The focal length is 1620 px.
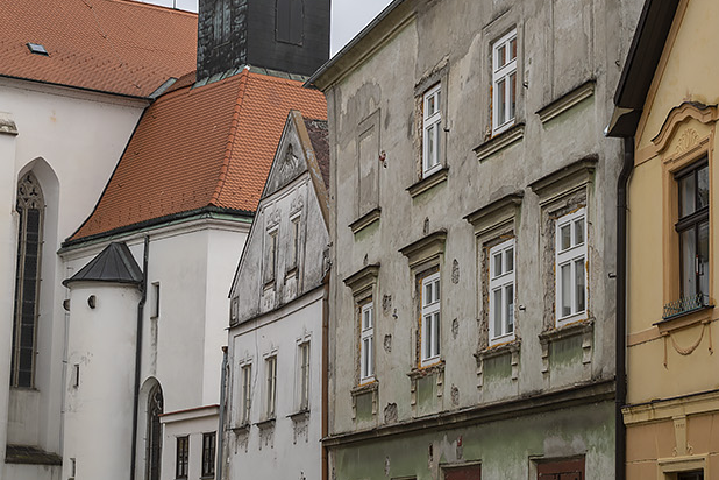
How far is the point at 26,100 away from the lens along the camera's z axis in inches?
2112

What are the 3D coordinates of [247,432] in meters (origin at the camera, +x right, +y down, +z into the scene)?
(-2.32, 3.98, 33.58)

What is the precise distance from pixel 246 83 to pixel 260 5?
19.1 ft

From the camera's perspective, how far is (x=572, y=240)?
19.6 metres

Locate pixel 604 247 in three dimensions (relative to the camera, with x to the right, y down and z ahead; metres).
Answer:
(2.79, 0.09, 18.46)

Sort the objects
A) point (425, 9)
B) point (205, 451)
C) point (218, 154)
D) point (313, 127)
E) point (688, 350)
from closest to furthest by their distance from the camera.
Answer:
point (688, 350) < point (425, 9) < point (313, 127) < point (205, 451) < point (218, 154)

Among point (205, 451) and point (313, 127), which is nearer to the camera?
point (313, 127)

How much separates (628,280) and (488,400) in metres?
4.19

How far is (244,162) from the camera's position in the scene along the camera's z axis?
4945cm

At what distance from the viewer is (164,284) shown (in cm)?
4874

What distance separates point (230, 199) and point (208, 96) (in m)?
6.74

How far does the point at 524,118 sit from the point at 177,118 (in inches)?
1330

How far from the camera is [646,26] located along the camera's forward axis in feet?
57.1

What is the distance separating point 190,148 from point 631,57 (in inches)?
1371

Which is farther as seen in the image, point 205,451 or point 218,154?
point 218,154

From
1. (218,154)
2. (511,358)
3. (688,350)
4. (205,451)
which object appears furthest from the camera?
(218,154)

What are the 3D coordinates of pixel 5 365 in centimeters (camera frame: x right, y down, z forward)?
(-1119, 395, 5147)

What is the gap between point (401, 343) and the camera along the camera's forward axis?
82.6ft

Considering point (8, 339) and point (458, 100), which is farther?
point (8, 339)

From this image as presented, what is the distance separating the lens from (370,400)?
26.5 meters

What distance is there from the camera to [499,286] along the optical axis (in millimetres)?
21761

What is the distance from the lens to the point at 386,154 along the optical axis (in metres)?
26.5

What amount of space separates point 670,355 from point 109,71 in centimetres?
4230
